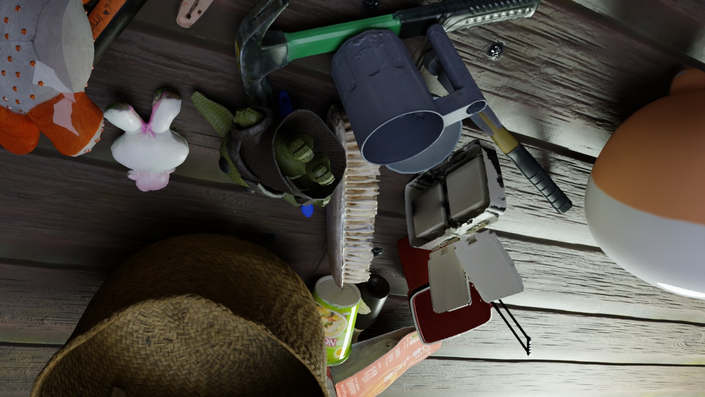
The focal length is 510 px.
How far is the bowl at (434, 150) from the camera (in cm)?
60.3
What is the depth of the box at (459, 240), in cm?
61.1
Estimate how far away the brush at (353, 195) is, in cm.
62.5
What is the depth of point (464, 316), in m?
0.66
